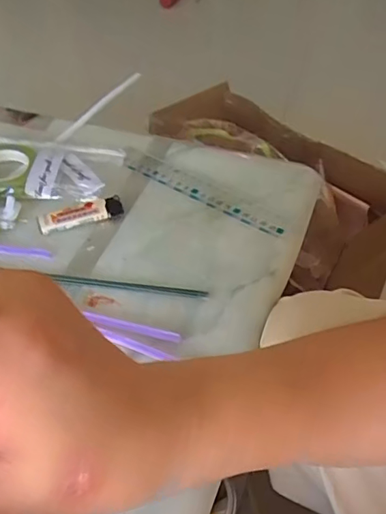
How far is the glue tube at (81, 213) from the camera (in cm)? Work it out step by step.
Endpoints: (38, 224), (122, 205)
Actual span ≈ 8.1 cm
Span in the image = √((122 - 38)² + (224 - 205)²) = 86 px
Focal length ≈ 510 px
Distance from the camera = focal length · actual span / span in the image = 510 · 8.1 / 86 = 48.0 cm
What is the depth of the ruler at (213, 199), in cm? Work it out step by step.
Endpoints: (124, 154), (285, 230)
Actual span ≈ 17.4 cm
Span in the image = √((285 - 124)² + (230 - 154)²) = 178 px
Distance from the camera = focal length · actual span / span in the image = 510 · 17.4 / 178 = 49.9 cm
